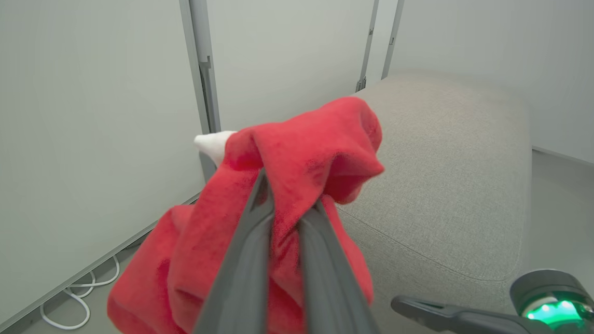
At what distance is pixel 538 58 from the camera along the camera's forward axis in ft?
3.350

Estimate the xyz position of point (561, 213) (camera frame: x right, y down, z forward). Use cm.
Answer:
(98.7, 17.7, 93.0)

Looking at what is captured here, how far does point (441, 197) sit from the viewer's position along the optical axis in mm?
451

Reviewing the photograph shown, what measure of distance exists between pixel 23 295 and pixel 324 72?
123.3 centimetres

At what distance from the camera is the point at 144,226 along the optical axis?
0.715 m

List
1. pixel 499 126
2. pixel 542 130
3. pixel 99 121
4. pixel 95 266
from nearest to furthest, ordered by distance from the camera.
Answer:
pixel 99 121
pixel 95 266
pixel 499 126
pixel 542 130

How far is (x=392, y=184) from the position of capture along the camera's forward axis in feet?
1.562

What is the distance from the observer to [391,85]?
0.969 metres

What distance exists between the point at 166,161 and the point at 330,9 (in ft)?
2.893

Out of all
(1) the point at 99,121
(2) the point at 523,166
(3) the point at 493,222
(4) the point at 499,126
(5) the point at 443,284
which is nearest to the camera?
(5) the point at 443,284

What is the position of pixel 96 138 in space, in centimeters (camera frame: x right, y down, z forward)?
(-43.6, -6.1, 52.8)

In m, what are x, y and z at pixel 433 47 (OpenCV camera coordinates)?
(0.666, -0.581, 1.211)

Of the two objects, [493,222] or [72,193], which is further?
[72,193]

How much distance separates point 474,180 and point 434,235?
17.2 cm

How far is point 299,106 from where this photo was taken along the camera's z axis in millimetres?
1132

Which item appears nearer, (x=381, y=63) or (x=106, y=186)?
(x=106, y=186)

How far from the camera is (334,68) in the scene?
124.5cm

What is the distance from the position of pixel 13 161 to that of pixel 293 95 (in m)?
0.871

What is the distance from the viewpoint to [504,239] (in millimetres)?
398

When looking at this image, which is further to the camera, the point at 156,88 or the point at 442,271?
the point at 156,88

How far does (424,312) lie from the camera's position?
5.80 inches

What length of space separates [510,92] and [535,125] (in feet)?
0.811

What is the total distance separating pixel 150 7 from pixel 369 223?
63.1 centimetres
